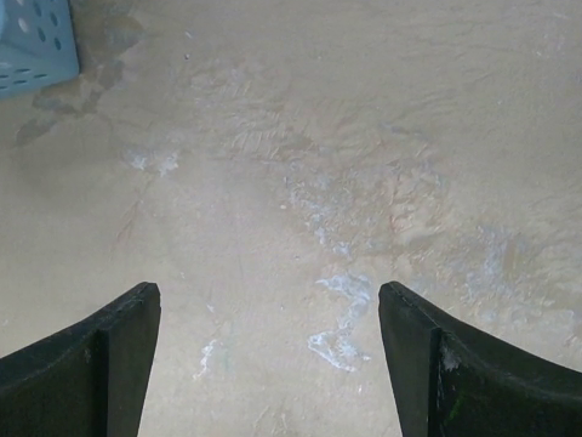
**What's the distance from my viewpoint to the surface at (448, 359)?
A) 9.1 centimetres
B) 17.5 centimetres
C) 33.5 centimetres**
A) 9.1 centimetres

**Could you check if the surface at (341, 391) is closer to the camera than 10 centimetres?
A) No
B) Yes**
A) No

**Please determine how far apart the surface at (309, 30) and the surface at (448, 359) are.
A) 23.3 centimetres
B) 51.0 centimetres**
A) 23.3 centimetres

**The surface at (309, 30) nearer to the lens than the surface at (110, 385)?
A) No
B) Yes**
A) No

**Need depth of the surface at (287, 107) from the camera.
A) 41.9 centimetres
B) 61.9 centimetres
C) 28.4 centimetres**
C) 28.4 centimetres

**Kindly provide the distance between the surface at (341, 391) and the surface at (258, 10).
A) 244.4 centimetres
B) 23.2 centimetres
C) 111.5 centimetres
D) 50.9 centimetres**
B) 23.2 centimetres

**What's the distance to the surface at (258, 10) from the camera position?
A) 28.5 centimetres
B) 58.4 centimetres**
A) 28.5 centimetres

